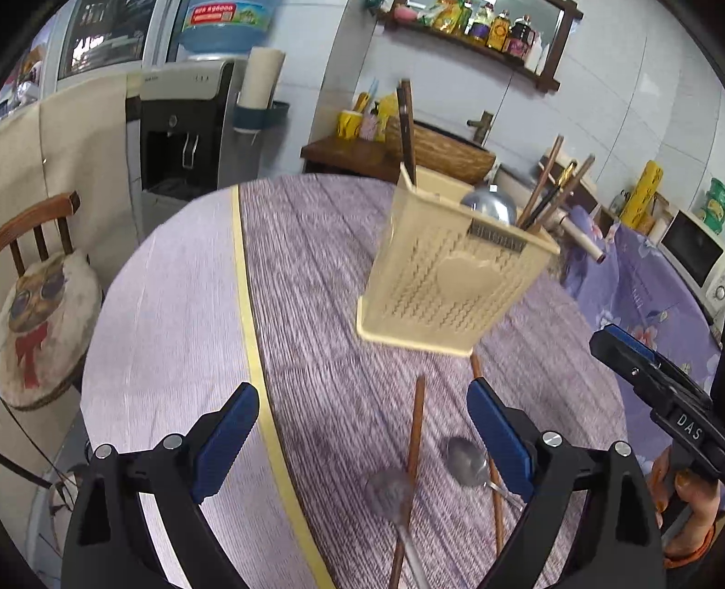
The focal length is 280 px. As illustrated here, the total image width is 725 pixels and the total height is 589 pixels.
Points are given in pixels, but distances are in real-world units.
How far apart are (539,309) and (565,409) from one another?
19.9 centimetres

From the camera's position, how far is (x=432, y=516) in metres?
0.159

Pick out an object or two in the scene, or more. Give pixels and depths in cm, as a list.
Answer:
- counter [316,281]: 31.7 cm
- blurred spoon [390,490]: 17.0 cm
- spoon bowl-up [491,207]: 19.3 cm

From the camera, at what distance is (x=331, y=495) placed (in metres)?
0.158

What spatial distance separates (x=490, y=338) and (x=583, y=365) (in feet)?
0.674

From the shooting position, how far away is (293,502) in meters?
0.148

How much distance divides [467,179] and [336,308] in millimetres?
710

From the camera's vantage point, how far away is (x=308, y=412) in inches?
8.02

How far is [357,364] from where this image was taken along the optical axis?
249 mm

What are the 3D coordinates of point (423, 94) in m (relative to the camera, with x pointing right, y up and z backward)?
(0.248, 0.826, -0.928)

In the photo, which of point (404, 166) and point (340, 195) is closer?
point (404, 166)

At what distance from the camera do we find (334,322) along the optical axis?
0.916 feet

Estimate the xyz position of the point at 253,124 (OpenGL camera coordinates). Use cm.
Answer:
(-27.3, 43.1, -58.0)

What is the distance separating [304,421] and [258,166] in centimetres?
91.1

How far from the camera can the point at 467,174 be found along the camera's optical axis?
2.502 feet

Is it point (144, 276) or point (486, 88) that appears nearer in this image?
point (144, 276)

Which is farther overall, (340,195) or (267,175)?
(267,175)

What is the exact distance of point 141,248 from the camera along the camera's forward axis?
27.1cm
